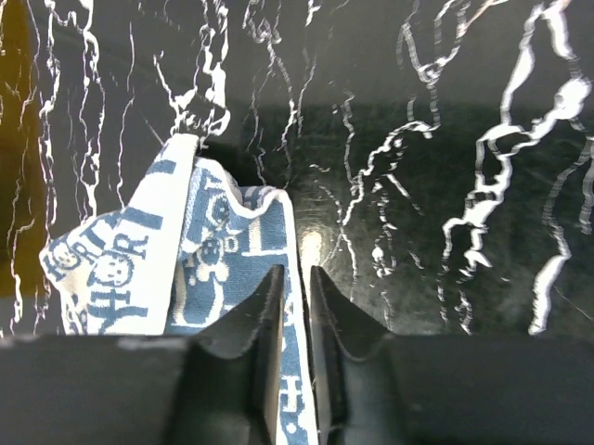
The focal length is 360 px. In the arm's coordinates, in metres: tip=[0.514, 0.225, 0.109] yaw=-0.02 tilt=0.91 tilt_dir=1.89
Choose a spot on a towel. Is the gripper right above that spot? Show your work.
Towel: pixel (158, 266)
Where the gripper would land: (356, 252)
Error right in the image ≈ -0.131 m
Error up in the image ≈ -0.010 m
Image right, in the arm's axes = (cos(yaw), sin(yaw)) = (cos(-0.02), sin(-0.02)) = (1.000, -0.020)
Image up, in the arm's axes = (-sin(yaw), cos(yaw)) = (0.020, 1.000)
Move = error right × image right + error up × image up = -0.131 × (1.000, -0.020) + (-0.010) × (0.020, 1.000) = (-0.131, -0.007) m
Target = tip + move = (0.514, 0.225) + (-0.131, -0.007) = (0.383, 0.218) m
Length of the move = √((-0.131)² + (-0.007)²) = 0.131 m
Lined up (within 0.02 m)? 0.131 ≥ 0.02, so no
